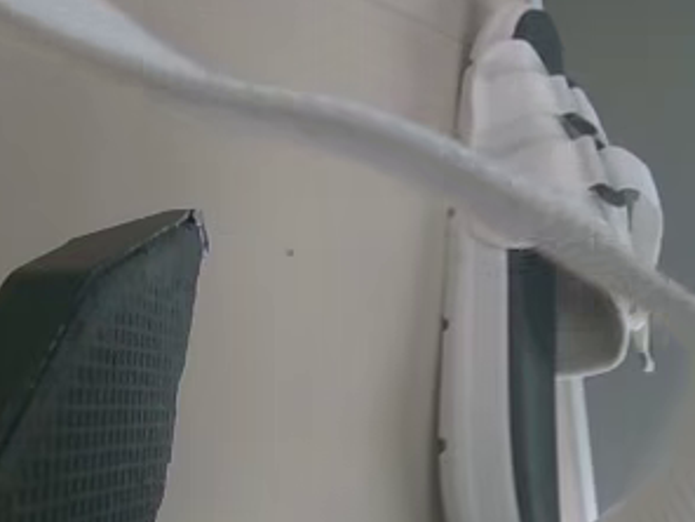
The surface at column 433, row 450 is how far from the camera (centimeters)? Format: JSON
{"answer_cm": 32.1}

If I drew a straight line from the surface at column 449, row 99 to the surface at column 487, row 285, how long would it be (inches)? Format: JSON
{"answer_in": 4.2}

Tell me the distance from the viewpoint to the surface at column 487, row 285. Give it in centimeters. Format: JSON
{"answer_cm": 32.9}

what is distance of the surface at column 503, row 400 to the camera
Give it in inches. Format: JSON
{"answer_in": 12.2}

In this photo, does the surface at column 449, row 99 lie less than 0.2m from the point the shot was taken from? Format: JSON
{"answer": false}

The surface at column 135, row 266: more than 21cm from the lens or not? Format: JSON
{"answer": false}

